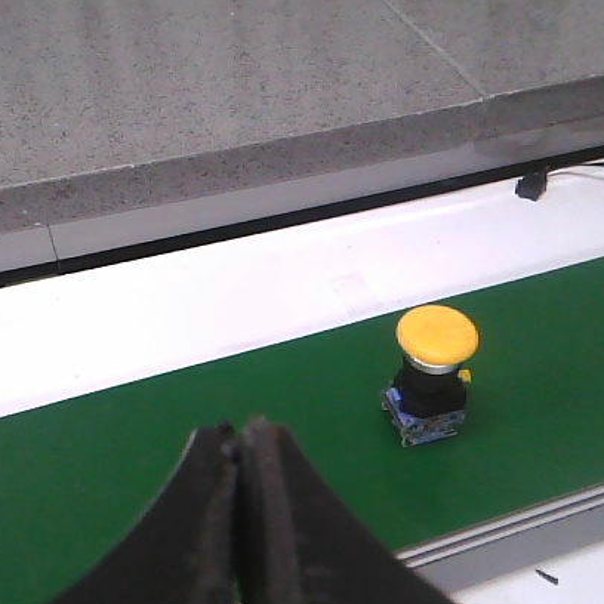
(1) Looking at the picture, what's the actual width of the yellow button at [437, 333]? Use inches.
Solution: 1.4 inches
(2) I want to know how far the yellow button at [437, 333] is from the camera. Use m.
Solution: 0.342 meters
